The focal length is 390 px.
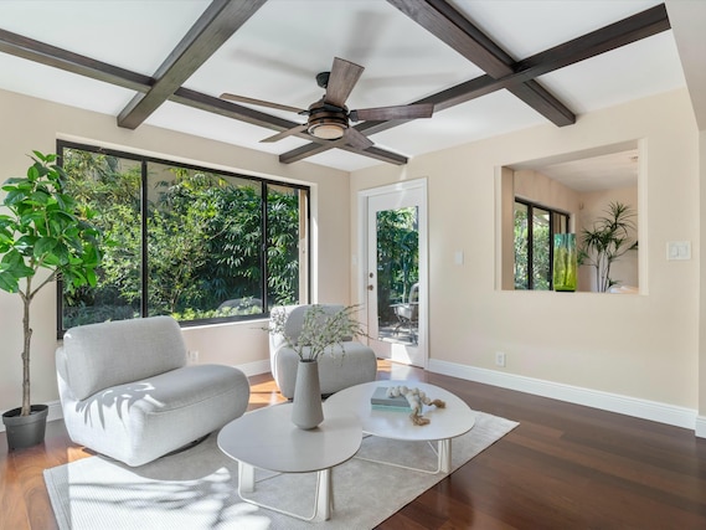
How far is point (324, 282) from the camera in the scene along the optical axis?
4.91m

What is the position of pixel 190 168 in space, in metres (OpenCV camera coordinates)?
(-1.66, -0.99, 3.94)

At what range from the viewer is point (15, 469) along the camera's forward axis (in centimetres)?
222

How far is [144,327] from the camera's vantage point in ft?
9.22

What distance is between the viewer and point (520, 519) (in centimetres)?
181

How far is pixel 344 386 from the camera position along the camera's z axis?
10.7ft

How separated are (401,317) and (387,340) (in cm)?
39

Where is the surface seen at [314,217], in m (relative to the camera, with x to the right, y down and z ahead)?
(-0.49, -0.60, 4.90)

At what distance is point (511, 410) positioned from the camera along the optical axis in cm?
317

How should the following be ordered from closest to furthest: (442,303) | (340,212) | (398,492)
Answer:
(398,492) < (442,303) < (340,212)

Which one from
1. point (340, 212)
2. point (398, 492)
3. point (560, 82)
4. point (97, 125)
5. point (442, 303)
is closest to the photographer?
point (398, 492)

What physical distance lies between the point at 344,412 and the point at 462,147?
10.2 ft

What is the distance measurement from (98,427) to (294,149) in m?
3.14

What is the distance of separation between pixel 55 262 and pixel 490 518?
2.92 meters

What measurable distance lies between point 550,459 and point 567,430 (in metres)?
0.56

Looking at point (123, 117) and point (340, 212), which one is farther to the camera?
point (340, 212)

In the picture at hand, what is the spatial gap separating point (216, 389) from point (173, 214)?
2.06m

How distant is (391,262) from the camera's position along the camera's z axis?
4.92 meters

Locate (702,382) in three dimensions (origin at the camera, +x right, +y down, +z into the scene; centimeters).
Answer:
(242, 82, 269)

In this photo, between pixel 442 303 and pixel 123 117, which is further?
pixel 442 303

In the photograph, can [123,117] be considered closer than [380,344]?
Yes

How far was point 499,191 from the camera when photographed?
12.7 ft

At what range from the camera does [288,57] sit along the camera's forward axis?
2425 mm
